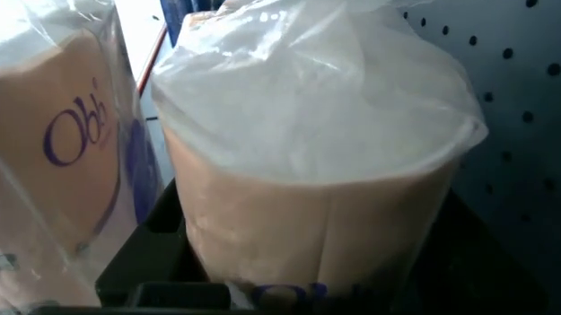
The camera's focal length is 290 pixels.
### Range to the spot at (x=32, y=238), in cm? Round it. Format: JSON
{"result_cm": 11}

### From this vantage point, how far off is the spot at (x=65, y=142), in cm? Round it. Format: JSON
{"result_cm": 11}

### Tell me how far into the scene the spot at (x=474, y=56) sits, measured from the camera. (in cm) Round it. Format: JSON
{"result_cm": 22}

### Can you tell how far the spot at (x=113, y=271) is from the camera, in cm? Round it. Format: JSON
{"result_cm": 7}

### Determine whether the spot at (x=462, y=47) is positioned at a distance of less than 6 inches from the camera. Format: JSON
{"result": false}

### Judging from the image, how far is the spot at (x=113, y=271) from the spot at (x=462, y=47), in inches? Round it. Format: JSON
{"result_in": 11}

